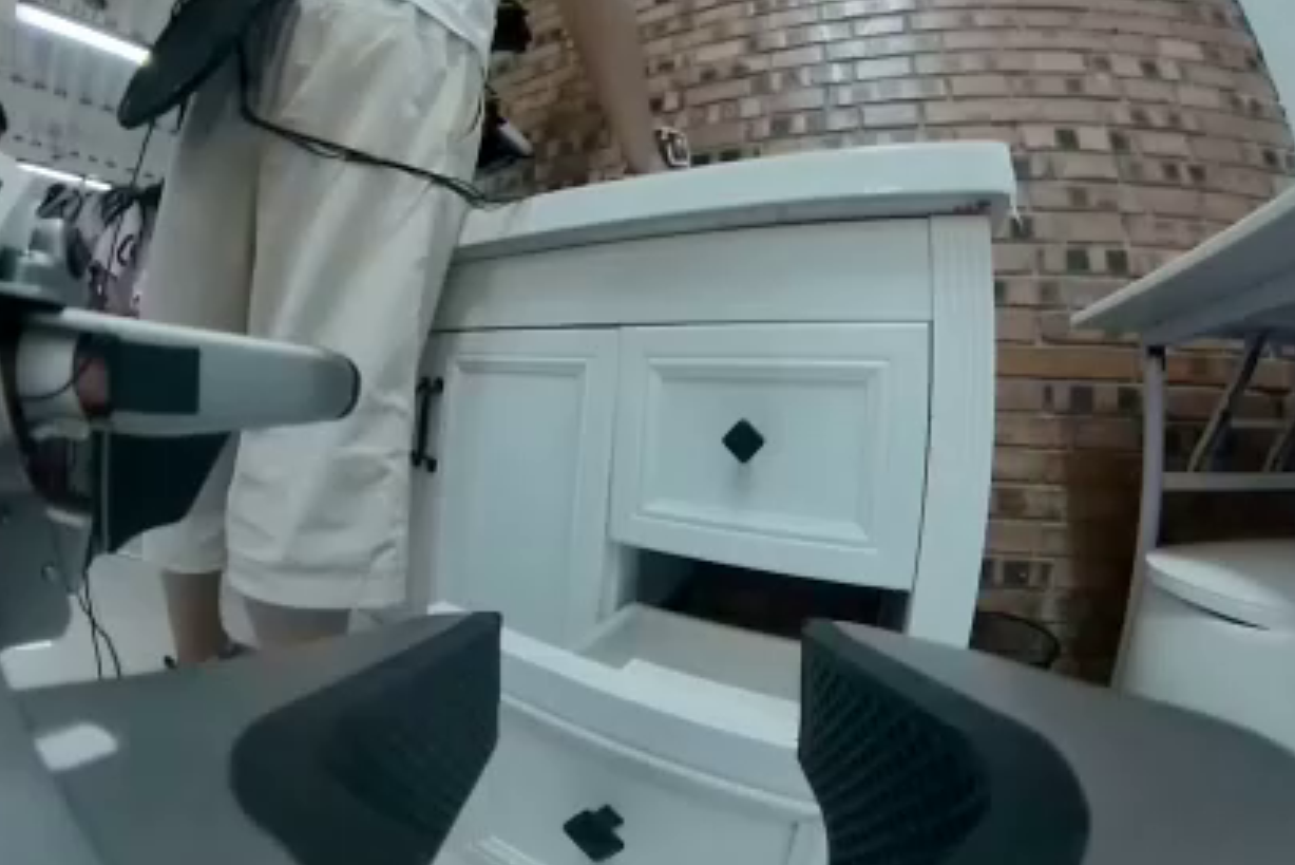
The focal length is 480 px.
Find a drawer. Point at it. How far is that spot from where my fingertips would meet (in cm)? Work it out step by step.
Where the fingertips would meet: pixel (610, 615), depth ≈ 10.7 cm
Drawer: pixel (774, 445), depth ≈ 40.7 cm
Forward = object depth - fingertip depth = 40.7 - 10.7 = 30.0 cm
Right of the fingertips ≈ 12.4 cm
Down from the fingertips ≈ -0.5 cm
Straight-line distance = √(forward² + right² + down²) = √(30.0² + 12.4² + (-0.5)²) = 32.5 cm
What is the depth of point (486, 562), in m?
0.550
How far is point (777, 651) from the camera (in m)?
0.382
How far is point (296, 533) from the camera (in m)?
0.391
